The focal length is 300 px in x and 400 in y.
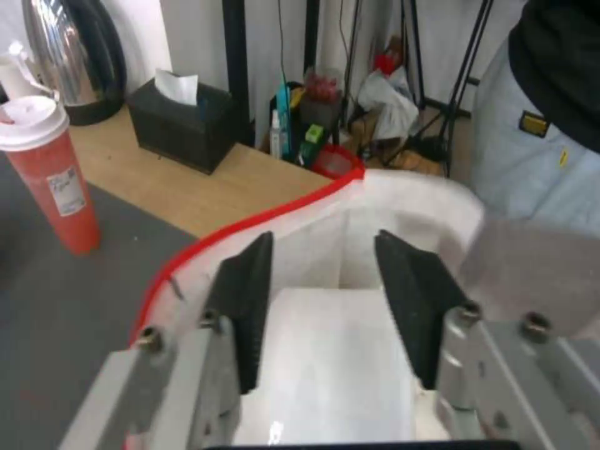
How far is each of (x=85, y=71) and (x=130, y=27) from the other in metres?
0.129

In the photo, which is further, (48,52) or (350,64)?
(350,64)

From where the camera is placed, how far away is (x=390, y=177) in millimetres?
247

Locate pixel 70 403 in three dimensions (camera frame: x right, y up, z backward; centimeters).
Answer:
(-30.5, -17.6, -39.5)

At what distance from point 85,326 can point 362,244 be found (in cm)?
44.1

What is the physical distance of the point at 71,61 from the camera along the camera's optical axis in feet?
2.226

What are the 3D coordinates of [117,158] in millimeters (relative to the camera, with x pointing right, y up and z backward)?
(-423, 116, -689)

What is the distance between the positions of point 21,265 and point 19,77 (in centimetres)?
41.1

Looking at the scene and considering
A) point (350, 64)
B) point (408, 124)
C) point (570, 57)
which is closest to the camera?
point (570, 57)

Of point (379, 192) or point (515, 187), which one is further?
point (515, 187)

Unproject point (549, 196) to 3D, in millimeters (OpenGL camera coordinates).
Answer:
(516, 46, -626)

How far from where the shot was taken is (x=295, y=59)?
1214 mm

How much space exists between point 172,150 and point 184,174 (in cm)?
5.3

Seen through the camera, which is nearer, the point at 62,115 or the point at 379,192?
the point at 379,192

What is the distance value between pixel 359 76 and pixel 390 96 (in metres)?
0.277

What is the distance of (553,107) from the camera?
57.1 cm

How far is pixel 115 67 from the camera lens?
71.1 centimetres

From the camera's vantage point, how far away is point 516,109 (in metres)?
0.625

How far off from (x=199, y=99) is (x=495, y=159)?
0.674 meters

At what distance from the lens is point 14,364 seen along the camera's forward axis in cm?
41.9

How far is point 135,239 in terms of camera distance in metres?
0.556

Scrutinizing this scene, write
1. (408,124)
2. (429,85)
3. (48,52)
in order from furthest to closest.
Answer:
(429,85), (408,124), (48,52)

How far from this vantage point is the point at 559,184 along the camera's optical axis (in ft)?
2.003
